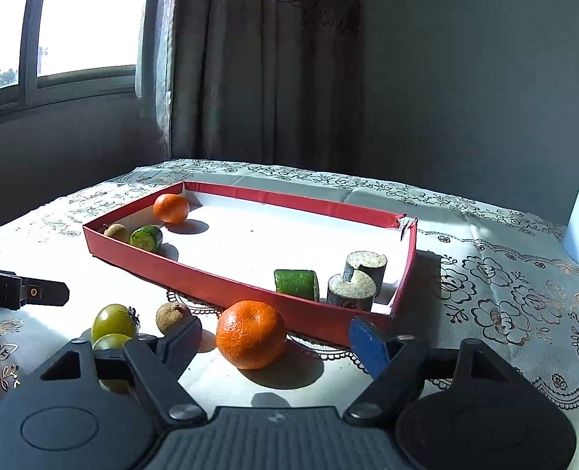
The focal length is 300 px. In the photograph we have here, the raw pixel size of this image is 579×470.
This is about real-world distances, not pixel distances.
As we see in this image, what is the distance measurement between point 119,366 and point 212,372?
4.28 inches

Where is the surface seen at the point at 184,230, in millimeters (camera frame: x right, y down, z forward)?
(-125, -6, 356)

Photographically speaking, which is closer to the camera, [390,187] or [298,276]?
[298,276]

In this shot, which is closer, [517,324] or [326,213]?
[517,324]

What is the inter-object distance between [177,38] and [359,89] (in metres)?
0.839

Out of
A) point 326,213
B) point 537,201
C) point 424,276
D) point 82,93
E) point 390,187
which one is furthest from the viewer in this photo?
point 537,201

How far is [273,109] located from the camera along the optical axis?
3.104 feet

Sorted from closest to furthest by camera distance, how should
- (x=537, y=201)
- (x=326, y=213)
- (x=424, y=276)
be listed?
(x=424, y=276)
(x=326, y=213)
(x=537, y=201)

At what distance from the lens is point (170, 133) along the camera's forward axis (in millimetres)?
764

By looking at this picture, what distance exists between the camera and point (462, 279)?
284 mm

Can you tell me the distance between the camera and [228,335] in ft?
0.553

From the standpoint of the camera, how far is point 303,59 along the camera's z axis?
0.978 metres

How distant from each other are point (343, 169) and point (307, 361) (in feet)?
4.087

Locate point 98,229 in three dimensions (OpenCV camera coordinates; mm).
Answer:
(-214, -8, 298)

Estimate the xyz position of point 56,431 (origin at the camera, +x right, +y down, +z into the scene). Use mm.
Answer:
(-45, 38, 37)

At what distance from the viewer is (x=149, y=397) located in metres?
0.060

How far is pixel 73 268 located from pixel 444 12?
57.98 inches

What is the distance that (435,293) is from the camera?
26.3 centimetres

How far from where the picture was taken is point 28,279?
15.2 centimetres

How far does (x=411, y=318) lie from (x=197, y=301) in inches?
6.87

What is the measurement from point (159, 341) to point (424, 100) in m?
1.322

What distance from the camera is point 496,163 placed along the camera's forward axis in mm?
1011

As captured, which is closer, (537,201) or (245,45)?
(245,45)
